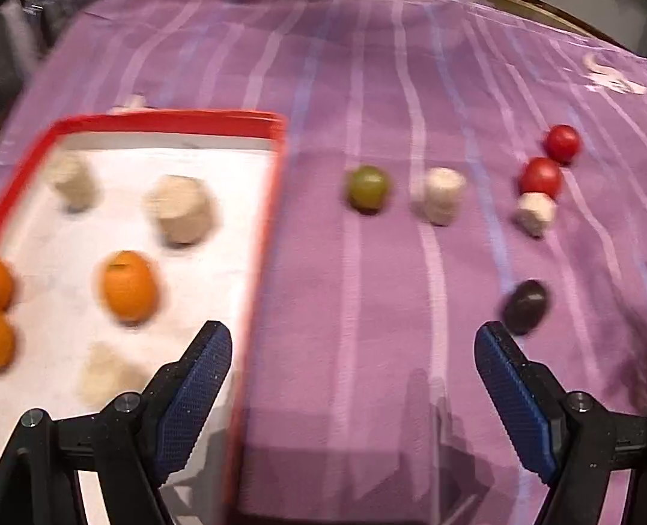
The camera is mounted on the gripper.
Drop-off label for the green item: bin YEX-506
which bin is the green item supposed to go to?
It goes to bin YEX-506.
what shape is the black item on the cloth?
It's oval, like a small egg.
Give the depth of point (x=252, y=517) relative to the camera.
12.6 cm.
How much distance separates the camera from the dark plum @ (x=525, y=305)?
15.9 cm.
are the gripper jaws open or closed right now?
The jaws are open.
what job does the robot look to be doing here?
Picking and sorting small food-like items
